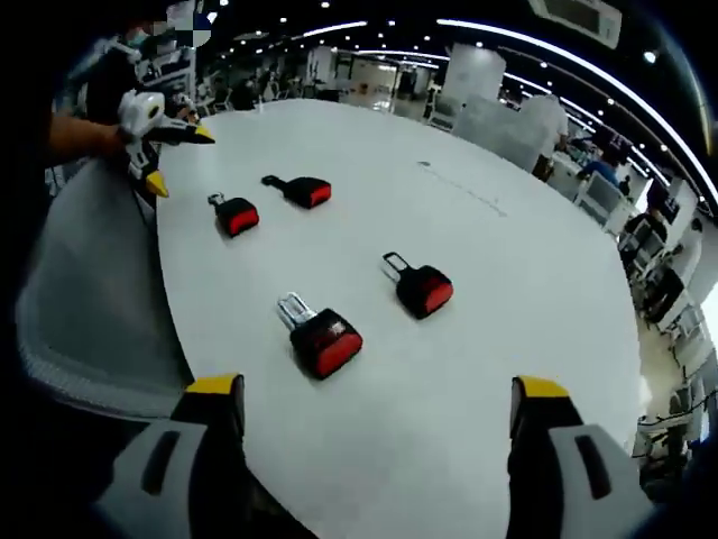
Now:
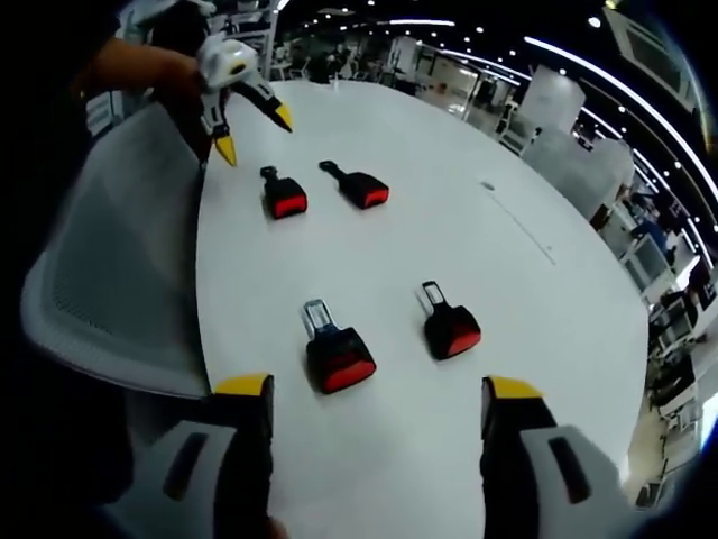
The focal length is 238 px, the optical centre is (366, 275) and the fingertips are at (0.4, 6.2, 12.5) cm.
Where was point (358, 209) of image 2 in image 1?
[305, 209]
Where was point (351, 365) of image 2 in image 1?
[337, 343]
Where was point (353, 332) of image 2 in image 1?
[331, 312]
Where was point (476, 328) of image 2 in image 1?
[446, 281]
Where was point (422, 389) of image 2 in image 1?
[410, 350]
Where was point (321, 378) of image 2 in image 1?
[311, 364]
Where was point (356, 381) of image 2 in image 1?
[347, 358]
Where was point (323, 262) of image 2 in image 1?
[285, 261]
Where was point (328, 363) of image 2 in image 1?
[314, 348]
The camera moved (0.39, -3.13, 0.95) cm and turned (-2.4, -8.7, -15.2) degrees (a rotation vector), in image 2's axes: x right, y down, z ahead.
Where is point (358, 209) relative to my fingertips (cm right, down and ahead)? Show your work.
In image 1: (305, 209)
Lens distortion: too large to triangulate
Estimated depth: about 34.0 cm
Right of the camera: about -1.1 cm
Down from the camera: about -9.7 cm
From the fingertips = (right, down, depth) - fingertips = (-1.1, -9.7, 34.0) - (0.4, 6.2, 12.5) = (-1.5, -15.9, 21.5) cm
Between the fingers? no
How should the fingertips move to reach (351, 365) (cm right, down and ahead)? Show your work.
In image 1: (337, 343)
Lens distortion: too large to triangulate
Estimated depth: about 18.1 cm
Right of the camera: about -1.2 cm
Down from the camera: about 7.2 cm
From the fingertips = (right, down, depth) - fingertips = (-1.2, 7.2, 18.1) - (0.4, 6.2, 12.5) = (-1.6, 1.0, 5.6) cm
Between the fingers? no
